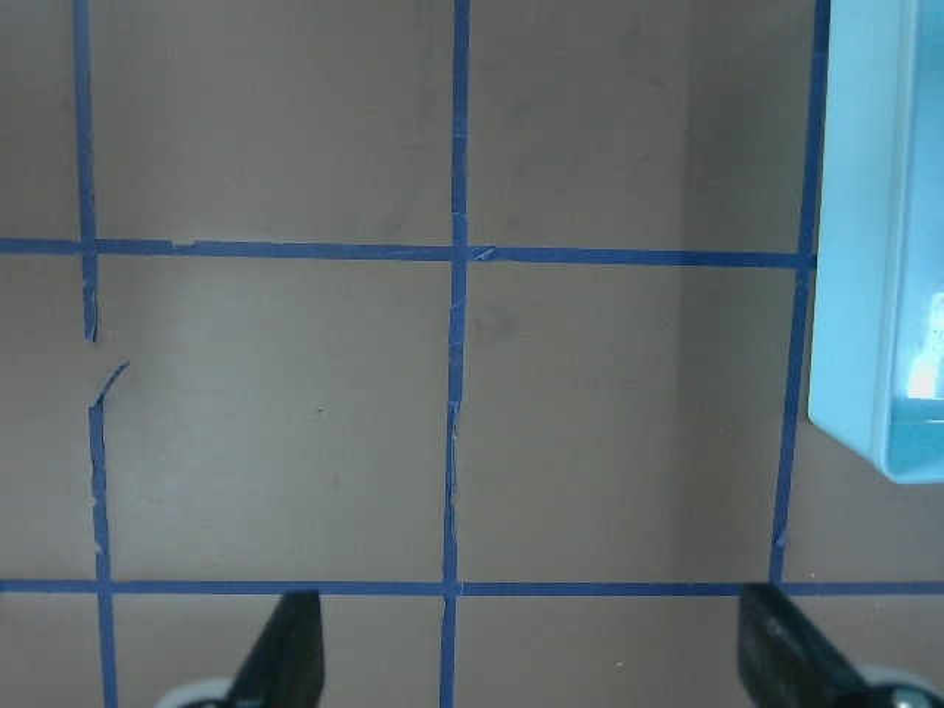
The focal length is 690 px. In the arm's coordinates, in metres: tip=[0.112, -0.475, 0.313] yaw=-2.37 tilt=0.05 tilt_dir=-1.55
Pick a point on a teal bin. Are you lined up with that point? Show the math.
Teal bin: pixel (876, 379)
Where the gripper would land: (476, 405)
Offset right in the image ≈ 0.234 m
Offset up in the image ≈ 0.021 m
Image right, in the arm's axes = (cos(yaw), sin(yaw)) = (cos(-2.37), sin(-2.37)) = (-0.717, -0.697)
Image up, in the arm's axes = (-sin(yaw), cos(yaw)) = (0.697, -0.717)
Move = offset right × image right + offset up × image up = 0.234 × (-0.717, -0.697) + 0.021 × (0.697, -0.717) = (-0.153, -0.178) m
Goal = tip + move = (0.112, -0.475) + (-0.153, -0.178) = (-0.041, -0.653) m
Distance to move = √((-0.153)² + (-0.178)²) = 0.235 m
Lined up (within 0.02 m)? 0.235 ≥ 0.02, so no
